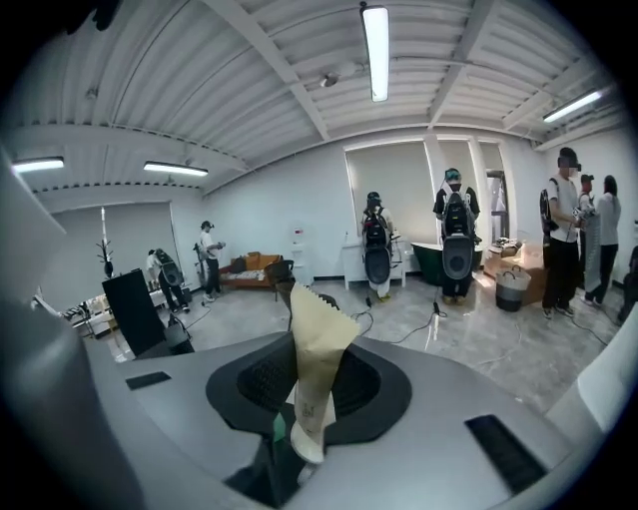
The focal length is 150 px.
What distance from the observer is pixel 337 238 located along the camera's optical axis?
2.89 meters

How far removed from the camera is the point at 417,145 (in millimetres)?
2203

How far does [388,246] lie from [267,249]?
259.2cm

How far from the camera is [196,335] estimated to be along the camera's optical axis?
1.55 meters

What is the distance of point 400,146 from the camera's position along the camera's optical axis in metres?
2.30

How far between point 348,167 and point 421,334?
2.88 metres

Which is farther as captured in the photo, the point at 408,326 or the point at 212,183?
the point at 212,183

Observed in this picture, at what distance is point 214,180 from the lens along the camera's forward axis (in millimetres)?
3345

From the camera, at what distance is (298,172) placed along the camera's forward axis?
2854 millimetres

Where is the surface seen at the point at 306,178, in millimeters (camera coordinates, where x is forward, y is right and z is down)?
(2840, -256, -1545)

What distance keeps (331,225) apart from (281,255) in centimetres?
131.0

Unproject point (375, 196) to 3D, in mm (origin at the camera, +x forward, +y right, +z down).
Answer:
(1946, 786, -813)

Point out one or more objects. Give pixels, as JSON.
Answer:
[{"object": "toothbrush", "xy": [320, 330]}]

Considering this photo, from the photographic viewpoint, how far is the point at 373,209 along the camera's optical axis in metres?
1.89

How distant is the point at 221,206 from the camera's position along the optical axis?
140.09 inches

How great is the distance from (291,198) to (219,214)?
2244 millimetres

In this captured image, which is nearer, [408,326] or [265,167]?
[408,326]

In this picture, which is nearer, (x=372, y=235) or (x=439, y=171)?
(x=372, y=235)
